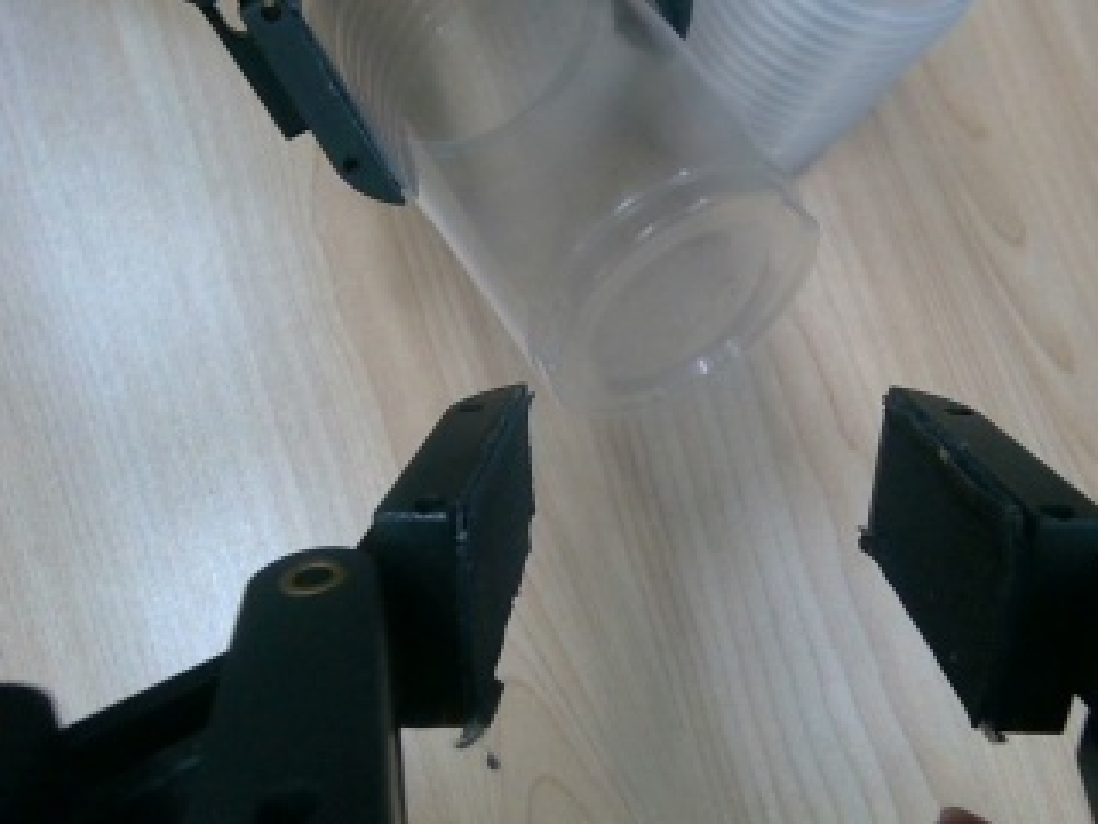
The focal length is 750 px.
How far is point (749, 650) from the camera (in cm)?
23.2
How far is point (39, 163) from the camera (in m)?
0.21
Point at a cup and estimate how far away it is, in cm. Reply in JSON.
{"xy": [629, 231], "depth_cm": 9.9}
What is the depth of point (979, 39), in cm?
28.3
